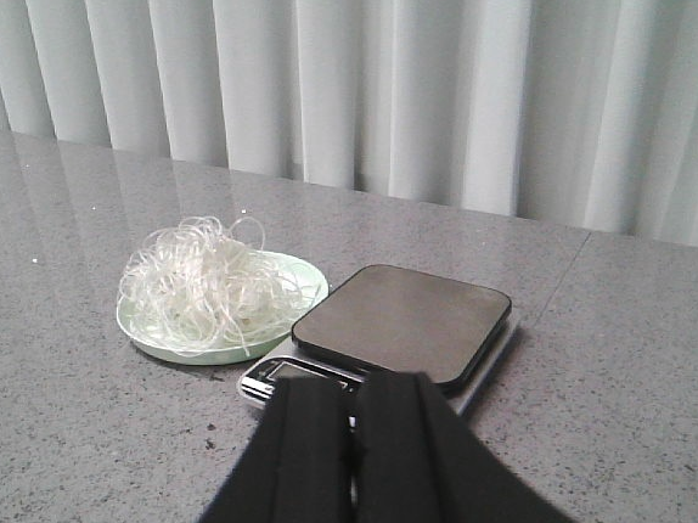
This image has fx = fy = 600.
Q: Not the pixel distance, the real one: how far is the point at [494, 405] from the point at [5, 270]? (Unit: cm) Answer in a sentence.
A: The distance from the point at [494, 405] to the point at [5, 270] is 51.8 cm.
Q: How far does the point at [144, 97] lie from the point of view of this shot? (Unit: cm) Answer in a sentence.
A: Looking through the camera, the point at [144, 97] is about 105.7 cm away.
Q: Tell me the distance from the viewpoint to the point at [207, 63]. (Unit: cm) Answer in a sentence.
A: Looking through the camera, the point at [207, 63] is about 95.8 cm away.
Q: Could you check which is nearer to the camera, the point at [37, 99] or the point at [335, 258]? Answer in a sentence.
A: Out of the point at [37, 99] and the point at [335, 258], closest to the camera is the point at [335, 258].
Q: How far apart are the point at [207, 63] and the point at [144, 97] in real space, point to point? (Unit: cm) Answer in a sentence.
A: The distance separating the point at [207, 63] and the point at [144, 97] is roughly 17.0 cm.
Q: Compute the depth of the point at [517, 303] in camera coordinates. (Unit: cm) Answer in a sentence.
A: The camera is separated from the point at [517, 303] by 55.8 cm.
Q: I need the actual distance from the point at [37, 99] to the point at [517, 303], not the on-screen one. (Unit: cm) Answer in a sentence.
A: Between the point at [37, 99] and the point at [517, 303], the distance is 98.9 cm.
